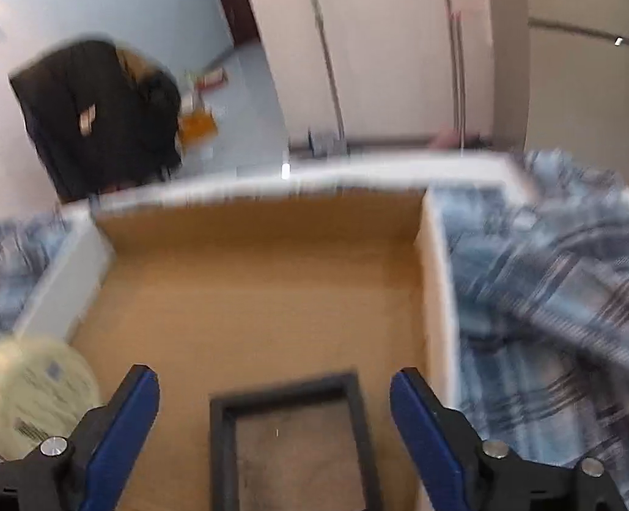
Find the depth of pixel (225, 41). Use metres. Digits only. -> 3.66
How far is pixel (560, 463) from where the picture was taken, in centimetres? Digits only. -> 13
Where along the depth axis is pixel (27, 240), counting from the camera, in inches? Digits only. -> 11
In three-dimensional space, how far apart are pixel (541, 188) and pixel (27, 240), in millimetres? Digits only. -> 449
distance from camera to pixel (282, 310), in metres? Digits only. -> 0.21
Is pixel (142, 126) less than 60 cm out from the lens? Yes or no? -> no
